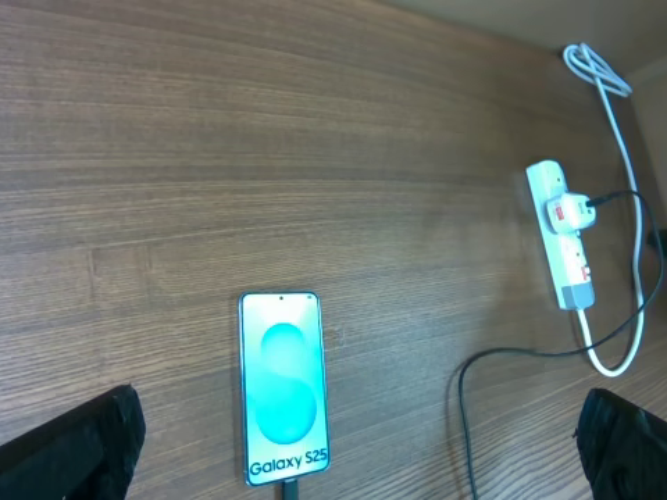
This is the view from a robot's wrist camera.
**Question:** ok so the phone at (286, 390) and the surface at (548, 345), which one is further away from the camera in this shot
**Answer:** surface at (548, 345)

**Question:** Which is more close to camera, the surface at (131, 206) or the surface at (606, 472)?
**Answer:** surface at (606, 472)

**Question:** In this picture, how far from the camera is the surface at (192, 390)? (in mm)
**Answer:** 337

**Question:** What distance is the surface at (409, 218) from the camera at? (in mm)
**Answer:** 480

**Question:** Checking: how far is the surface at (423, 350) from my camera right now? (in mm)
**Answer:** 448

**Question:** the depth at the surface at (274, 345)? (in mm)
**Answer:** 368

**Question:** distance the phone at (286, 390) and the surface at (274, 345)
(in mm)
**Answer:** 38

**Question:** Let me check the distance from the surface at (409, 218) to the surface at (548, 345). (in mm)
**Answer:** 252

